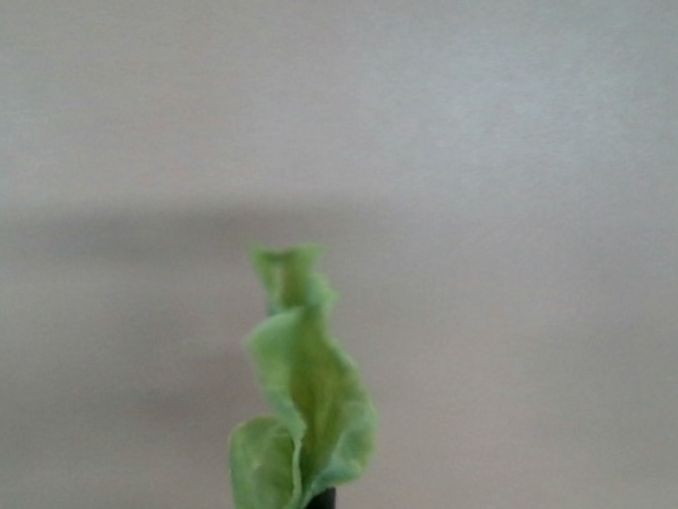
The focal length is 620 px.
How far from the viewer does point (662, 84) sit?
0.326 m

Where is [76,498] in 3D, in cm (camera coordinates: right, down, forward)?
(-15.8, 14.7, 37.0)

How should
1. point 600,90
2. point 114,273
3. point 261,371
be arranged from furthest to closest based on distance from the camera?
point 114,273 > point 600,90 > point 261,371

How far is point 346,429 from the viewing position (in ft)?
0.442

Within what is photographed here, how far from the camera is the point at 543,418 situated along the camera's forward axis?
355mm

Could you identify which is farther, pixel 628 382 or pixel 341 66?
pixel 628 382

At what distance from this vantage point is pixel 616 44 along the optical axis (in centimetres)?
32.4

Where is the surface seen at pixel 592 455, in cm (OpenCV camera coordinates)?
(14.8, 11.7, 35.8)

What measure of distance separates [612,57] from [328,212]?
170 mm

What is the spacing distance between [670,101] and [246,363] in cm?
27.1

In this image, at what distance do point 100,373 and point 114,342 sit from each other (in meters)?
0.021

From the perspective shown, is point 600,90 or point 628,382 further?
point 628,382

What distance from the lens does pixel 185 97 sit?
33.4 centimetres

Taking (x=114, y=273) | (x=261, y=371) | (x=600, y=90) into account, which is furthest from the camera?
(x=114, y=273)

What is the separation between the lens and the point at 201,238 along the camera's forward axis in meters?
0.345

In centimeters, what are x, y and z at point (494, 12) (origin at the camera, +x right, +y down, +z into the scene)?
(8.0, -12.6, 32.3)

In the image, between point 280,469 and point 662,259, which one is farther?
point 662,259

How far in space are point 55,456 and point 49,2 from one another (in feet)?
0.842

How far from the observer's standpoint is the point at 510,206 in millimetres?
338

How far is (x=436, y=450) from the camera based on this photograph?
359mm

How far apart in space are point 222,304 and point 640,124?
246 mm

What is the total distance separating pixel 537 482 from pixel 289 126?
0.250m

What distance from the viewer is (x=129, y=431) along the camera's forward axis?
36.3 centimetres
